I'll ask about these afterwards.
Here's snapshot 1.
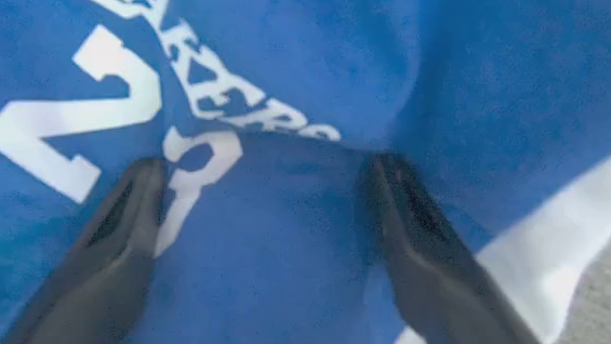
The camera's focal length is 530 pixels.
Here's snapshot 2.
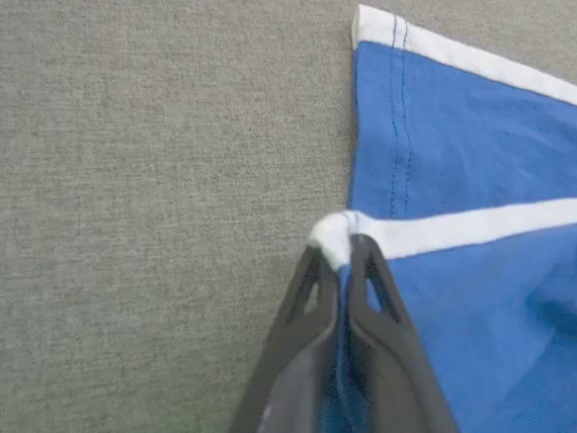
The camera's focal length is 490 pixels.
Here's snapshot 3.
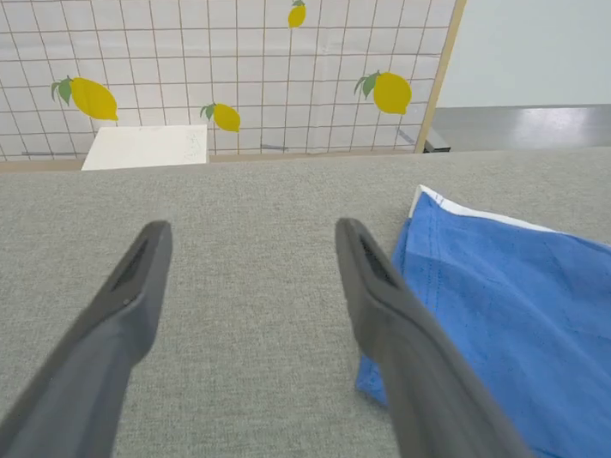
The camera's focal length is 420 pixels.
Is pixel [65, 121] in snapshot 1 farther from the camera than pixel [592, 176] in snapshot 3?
no
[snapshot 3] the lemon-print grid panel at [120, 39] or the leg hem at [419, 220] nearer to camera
the leg hem
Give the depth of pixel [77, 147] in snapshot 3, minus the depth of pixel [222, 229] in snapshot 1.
70.2 cm
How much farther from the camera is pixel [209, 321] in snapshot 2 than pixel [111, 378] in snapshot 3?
6.1 cm
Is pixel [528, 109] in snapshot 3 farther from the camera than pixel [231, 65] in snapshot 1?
yes
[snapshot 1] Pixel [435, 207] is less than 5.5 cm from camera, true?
no
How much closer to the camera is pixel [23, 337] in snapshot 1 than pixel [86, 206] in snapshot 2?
7.2 cm
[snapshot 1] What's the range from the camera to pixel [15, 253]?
approx. 9.2 cm
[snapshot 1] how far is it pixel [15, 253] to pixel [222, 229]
approx. 3.8 cm
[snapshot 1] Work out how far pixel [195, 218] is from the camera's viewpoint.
approx. 9.2 cm
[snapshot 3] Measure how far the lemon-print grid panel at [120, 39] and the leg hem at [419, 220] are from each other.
approx. 64.6 cm
